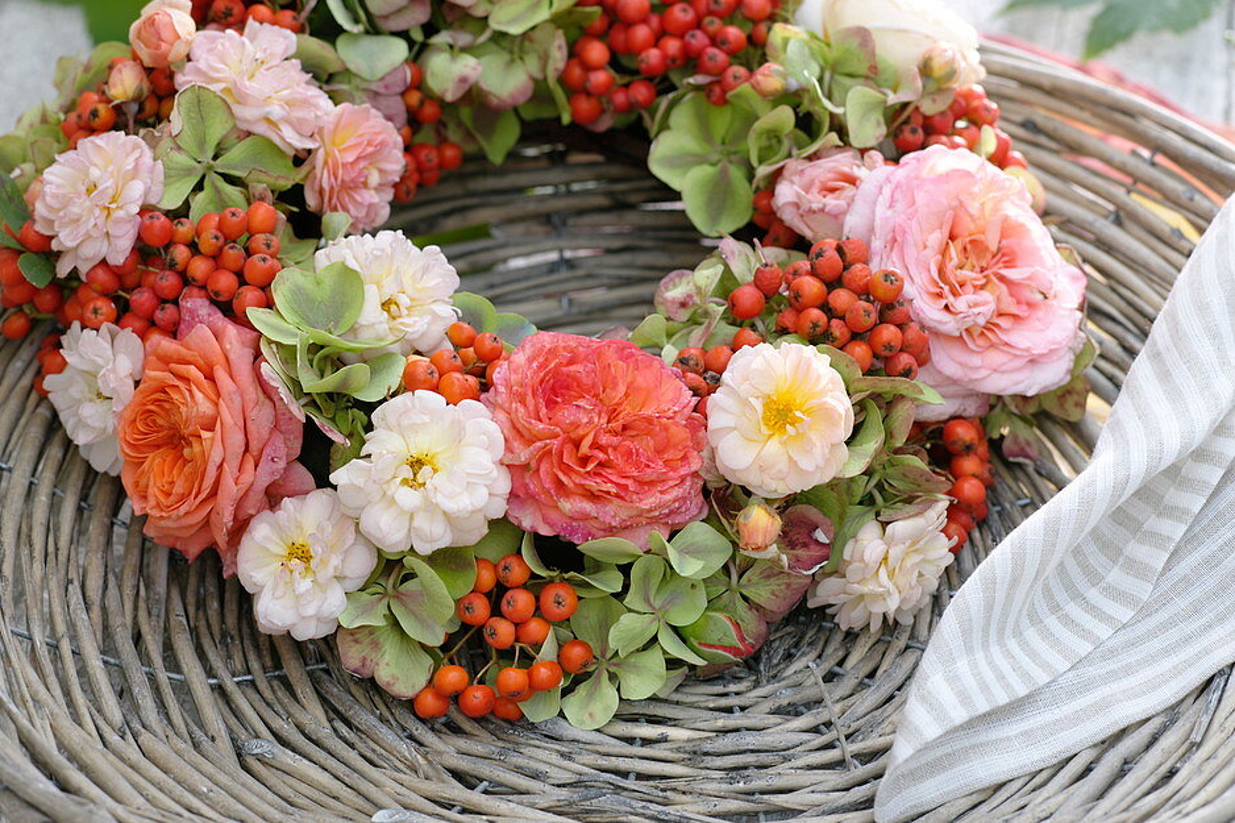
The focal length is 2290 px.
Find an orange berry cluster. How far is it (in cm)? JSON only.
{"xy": [660, 12], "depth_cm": 72.5}
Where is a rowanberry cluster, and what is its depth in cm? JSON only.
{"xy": [152, 273], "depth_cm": 65.8}
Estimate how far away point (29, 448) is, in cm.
66.4
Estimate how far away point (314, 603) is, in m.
0.625
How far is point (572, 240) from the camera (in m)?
0.769
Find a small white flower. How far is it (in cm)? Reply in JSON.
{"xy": [427, 474], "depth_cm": 61.3}
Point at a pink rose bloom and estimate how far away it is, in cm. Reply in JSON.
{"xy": [206, 437], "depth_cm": 62.0}
